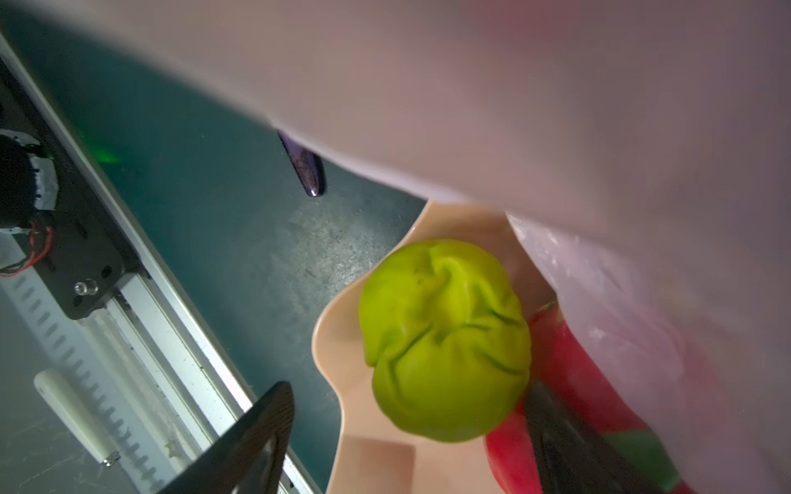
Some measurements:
[request] Listing them right to left as the camera sees them, which should I name first, the dark purple knife at pixel (x=305, y=171) or the knobbly green fruit at pixel (x=445, y=342)?
[reply] The knobbly green fruit
[request] Which of the knobbly green fruit at pixel (x=445, y=342) or the dark purple knife at pixel (x=305, y=171) would a wiper moving upward from the image's bottom border reach sooner?
[reply] The knobbly green fruit
[request] Counting pixel columns from the left edge, does the knobbly green fruit at pixel (x=445, y=342) sit in a higher-numbered column than the dark purple knife at pixel (x=305, y=171)?
[reply] Yes
[request] Would the dark purple knife at pixel (x=305, y=171) take up more of the picture if it were relocated to the knobbly green fruit at pixel (x=445, y=342)'s position?
[reply] Yes
